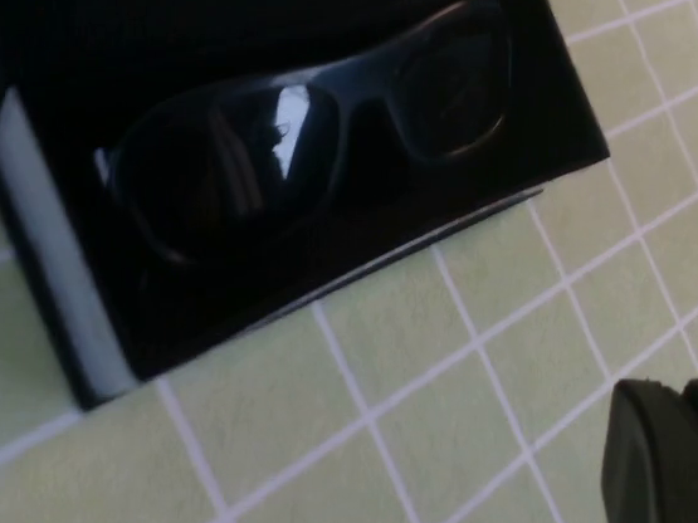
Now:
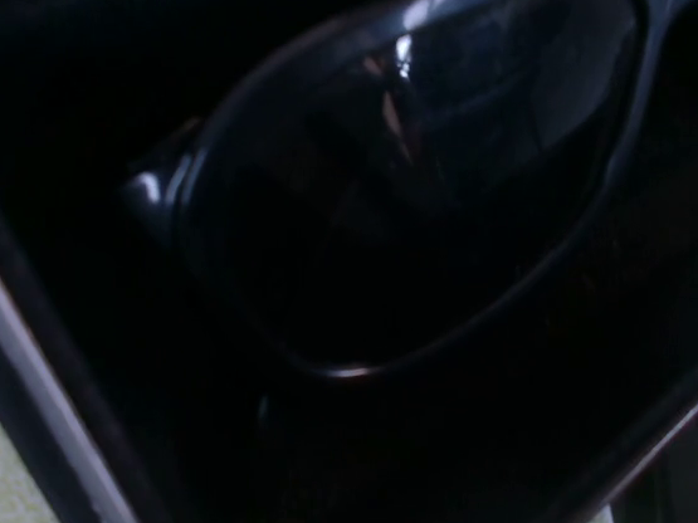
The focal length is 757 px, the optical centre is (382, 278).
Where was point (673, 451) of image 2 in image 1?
on the gripper
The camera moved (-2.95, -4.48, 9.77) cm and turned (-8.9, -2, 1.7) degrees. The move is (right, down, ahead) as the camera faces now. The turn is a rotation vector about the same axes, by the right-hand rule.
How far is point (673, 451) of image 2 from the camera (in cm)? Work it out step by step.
Match in image 1: it moves with the camera, so can't triangulate
Estimated depth ~ 8.8 cm
